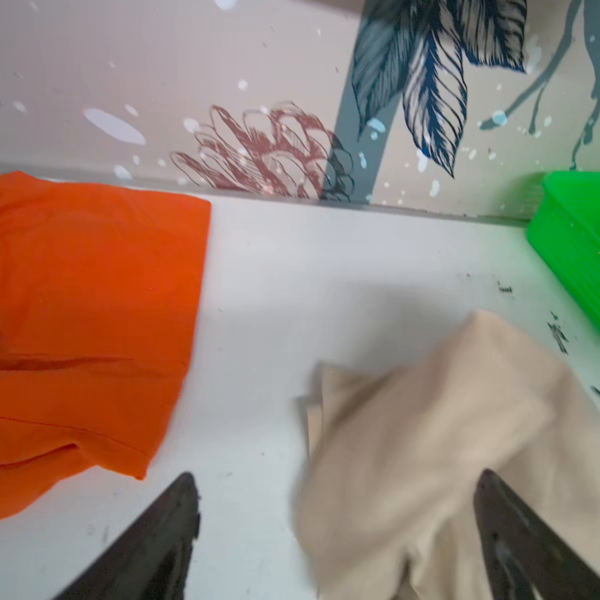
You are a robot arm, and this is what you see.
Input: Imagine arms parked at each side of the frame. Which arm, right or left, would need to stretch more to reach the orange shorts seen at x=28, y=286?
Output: right
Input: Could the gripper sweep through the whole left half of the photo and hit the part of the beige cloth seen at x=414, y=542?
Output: no
